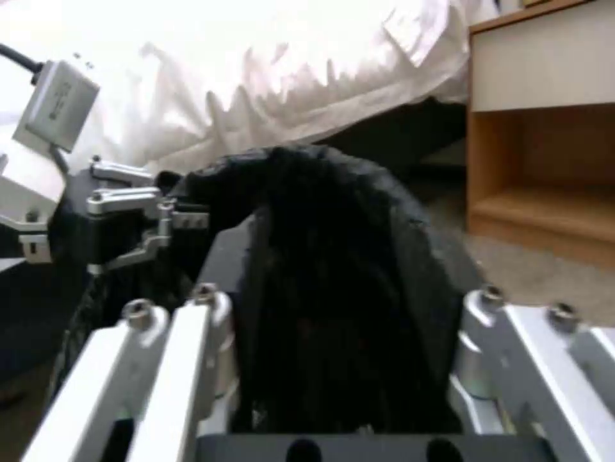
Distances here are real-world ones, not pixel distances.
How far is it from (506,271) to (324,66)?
22.30 inches

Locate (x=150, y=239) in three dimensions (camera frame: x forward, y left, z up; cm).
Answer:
(22.4, 11.3, -0.4)

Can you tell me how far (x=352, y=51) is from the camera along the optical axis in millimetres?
656

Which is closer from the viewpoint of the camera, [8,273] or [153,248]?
[153,248]

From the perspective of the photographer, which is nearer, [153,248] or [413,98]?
[153,248]

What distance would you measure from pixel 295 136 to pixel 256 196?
36.9 cm

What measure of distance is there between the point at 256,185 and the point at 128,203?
0.323 ft

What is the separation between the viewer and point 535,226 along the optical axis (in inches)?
30.87

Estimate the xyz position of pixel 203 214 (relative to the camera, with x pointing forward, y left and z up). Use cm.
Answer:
(25.4, 8.5, 1.1)

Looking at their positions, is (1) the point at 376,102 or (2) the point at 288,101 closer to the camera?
(2) the point at 288,101

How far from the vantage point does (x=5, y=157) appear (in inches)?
7.16

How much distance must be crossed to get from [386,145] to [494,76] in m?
0.29

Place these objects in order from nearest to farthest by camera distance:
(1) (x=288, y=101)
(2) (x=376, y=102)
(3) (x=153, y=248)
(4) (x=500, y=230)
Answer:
(3) (x=153, y=248), (1) (x=288, y=101), (2) (x=376, y=102), (4) (x=500, y=230)

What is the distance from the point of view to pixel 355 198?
0.714ft

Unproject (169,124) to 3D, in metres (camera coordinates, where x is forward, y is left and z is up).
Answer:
(0.468, 0.209, 0.122)

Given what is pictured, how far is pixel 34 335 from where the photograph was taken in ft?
1.50

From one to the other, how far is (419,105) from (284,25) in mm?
457

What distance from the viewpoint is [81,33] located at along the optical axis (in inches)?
16.03

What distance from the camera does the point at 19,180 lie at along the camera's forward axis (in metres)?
0.18

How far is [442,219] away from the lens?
3.429 ft

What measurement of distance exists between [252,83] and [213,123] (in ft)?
0.28

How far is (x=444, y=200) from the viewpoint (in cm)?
116.0

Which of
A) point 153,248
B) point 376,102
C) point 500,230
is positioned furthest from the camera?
point 500,230
